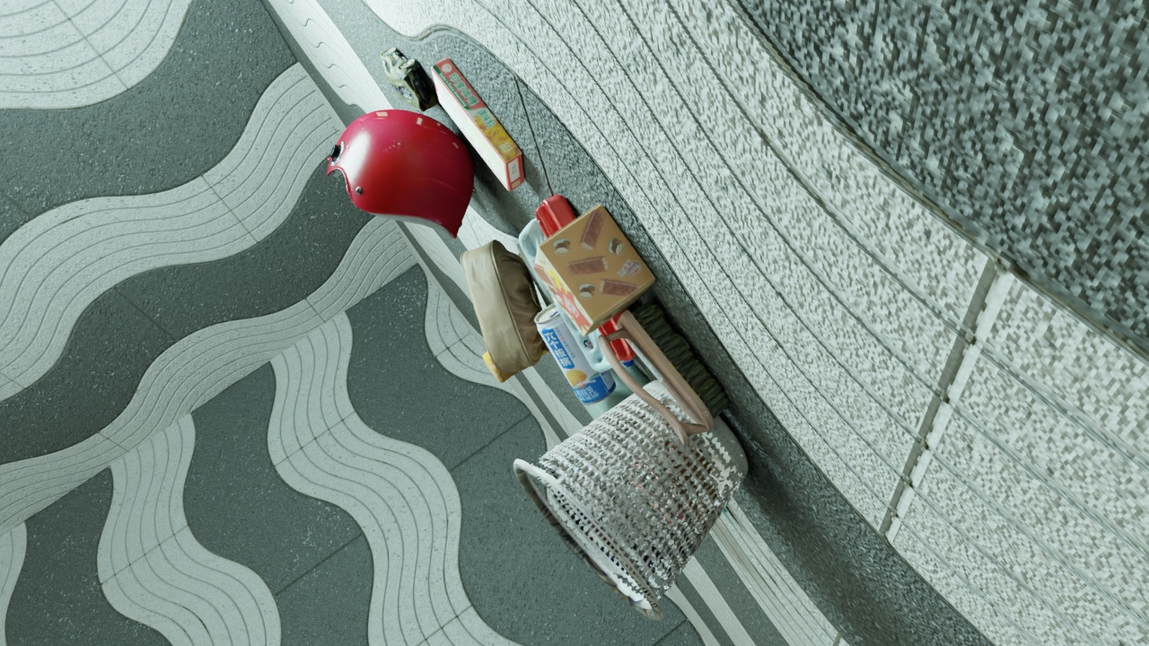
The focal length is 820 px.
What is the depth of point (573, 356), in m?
1.046
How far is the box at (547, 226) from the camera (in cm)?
95.7
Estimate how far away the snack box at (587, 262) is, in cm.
83.1
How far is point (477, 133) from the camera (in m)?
0.977
